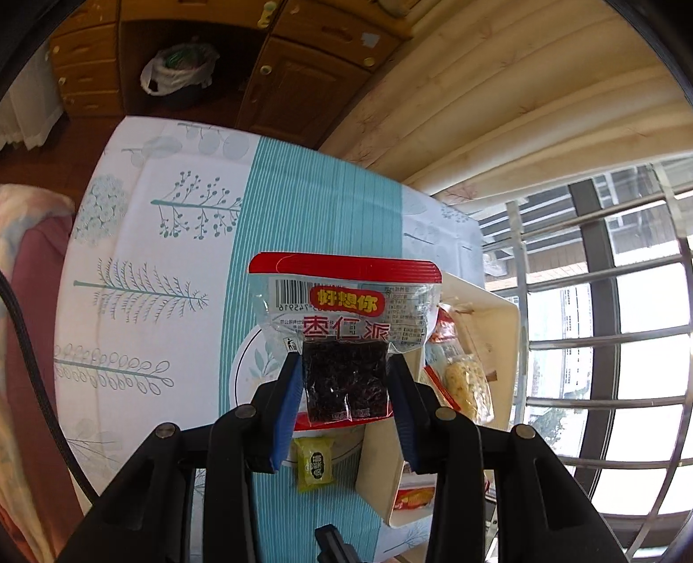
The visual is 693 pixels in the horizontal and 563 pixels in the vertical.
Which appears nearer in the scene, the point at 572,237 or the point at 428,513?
the point at 428,513

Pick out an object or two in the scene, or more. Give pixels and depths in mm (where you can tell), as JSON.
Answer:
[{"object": "clear red-edged date snack packet", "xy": [348, 330]}, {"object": "bin", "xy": [499, 312], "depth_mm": 414}, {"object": "green packet", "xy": [315, 465], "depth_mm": 249}]

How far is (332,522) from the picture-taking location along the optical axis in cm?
24.9

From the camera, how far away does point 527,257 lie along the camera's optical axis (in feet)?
1.61

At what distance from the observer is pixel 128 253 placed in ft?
0.68

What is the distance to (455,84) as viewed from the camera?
1.176ft

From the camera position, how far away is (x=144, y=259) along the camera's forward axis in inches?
8.45

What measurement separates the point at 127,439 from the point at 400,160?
1.863 ft

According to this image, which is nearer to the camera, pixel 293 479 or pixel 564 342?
pixel 293 479

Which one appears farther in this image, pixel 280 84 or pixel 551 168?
pixel 280 84

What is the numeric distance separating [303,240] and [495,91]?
342 millimetres

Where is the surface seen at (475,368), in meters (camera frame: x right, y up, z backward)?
(0.170, -0.113, -0.319)

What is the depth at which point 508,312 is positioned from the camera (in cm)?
40.3

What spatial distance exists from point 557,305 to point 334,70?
2.750 feet

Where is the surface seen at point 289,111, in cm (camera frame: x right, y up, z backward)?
(-19.1, 58.6, -78.8)

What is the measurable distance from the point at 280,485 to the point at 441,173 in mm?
496

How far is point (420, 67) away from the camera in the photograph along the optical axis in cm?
49.2

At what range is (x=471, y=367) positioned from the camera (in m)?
0.32
